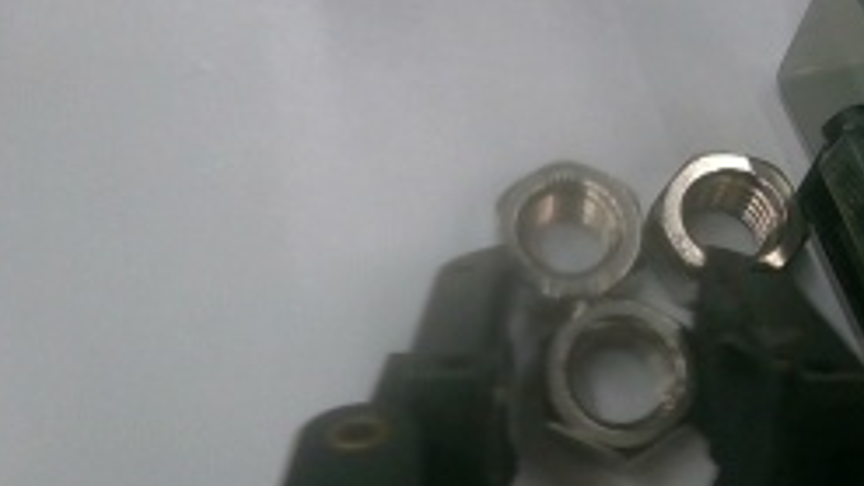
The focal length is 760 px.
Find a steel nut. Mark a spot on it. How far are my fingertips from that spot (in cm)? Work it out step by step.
Where the fingertips would meet: at (587, 323), depth ≈ 11.2 cm
Steel nut: at (568, 211), depth ≈ 10.2 cm
Ahead = object depth − fingertip depth = 10.2 − 11.2 = -1.0 cm
Right of the fingertips ≈ -0.3 cm
Down from the fingertips ≈ -1.6 cm
Straight-line distance = √(ahead² + right² + down²) = √((-1.0)² + (-0.3)² + (-1.6)²) = 1.9 cm
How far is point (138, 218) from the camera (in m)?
0.122
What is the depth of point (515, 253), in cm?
9.6
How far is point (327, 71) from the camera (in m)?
0.133
